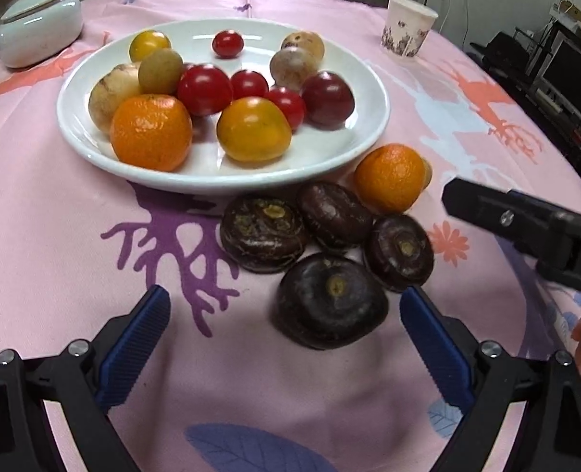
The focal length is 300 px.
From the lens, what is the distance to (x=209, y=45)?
250 mm

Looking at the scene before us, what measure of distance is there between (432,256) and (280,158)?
0.11 metres

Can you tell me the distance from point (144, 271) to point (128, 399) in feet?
0.21

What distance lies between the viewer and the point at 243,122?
0.15m

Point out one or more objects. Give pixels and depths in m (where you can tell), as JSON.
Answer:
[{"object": "pink-clothed bench", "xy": [19, 235]}, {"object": "white plate", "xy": [360, 138]}, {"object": "pale lidded jar", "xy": [39, 24]}, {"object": "loose orange", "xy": [389, 176], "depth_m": 0.151}]

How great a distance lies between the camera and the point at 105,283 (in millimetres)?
124

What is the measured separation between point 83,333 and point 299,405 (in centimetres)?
10.3

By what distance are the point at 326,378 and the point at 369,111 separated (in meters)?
0.18

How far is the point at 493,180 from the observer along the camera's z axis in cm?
22.0

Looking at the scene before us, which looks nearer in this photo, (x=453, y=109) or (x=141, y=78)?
(x=141, y=78)

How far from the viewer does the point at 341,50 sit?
0.24 meters

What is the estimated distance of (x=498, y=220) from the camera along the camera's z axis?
0.320 ft

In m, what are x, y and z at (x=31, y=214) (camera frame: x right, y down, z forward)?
(-0.158, -0.008, 0.129)

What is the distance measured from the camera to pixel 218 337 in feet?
0.41

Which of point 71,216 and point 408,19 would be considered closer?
point 71,216

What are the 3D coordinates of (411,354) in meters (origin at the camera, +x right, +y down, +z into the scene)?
(0.061, 0.061, 0.132)

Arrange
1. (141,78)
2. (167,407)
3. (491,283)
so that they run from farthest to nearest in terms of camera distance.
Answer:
(491,283), (141,78), (167,407)

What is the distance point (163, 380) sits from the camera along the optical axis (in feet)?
0.35
